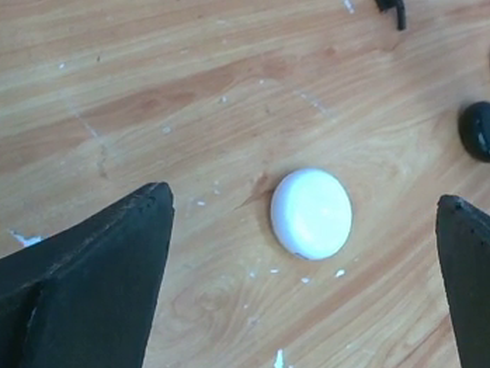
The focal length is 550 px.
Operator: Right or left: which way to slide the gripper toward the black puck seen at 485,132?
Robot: right
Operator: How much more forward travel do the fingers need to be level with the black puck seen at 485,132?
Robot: 190mm
